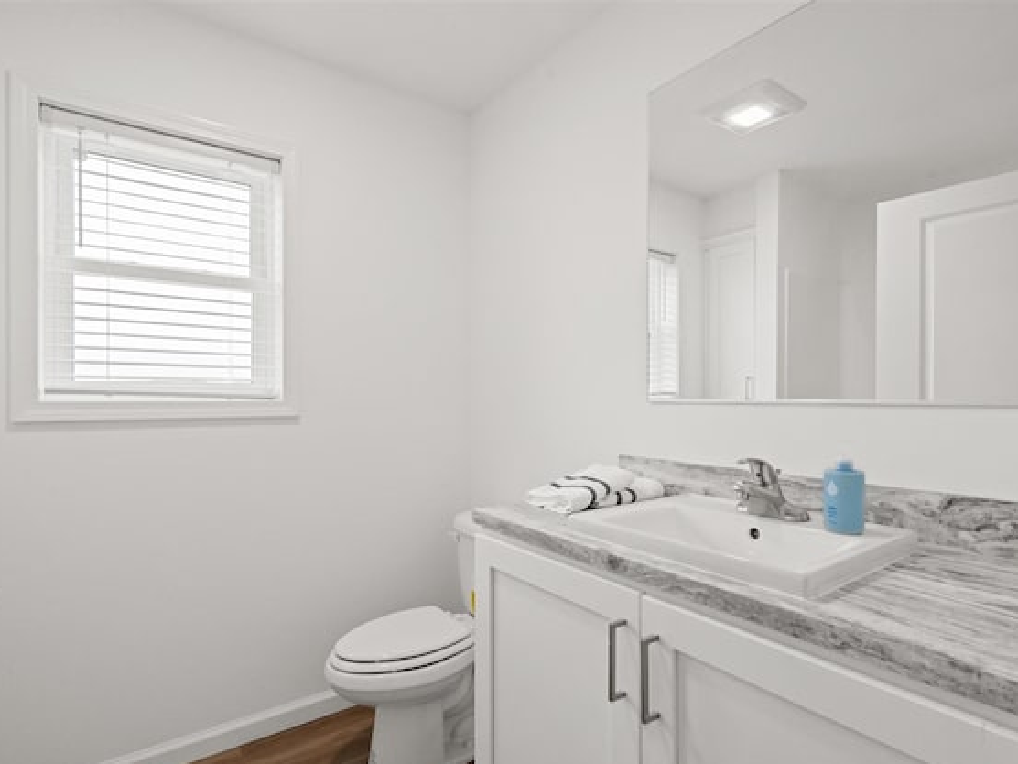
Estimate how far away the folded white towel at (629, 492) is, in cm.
152.4
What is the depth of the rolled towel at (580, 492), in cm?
144.5
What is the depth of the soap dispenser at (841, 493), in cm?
113.3
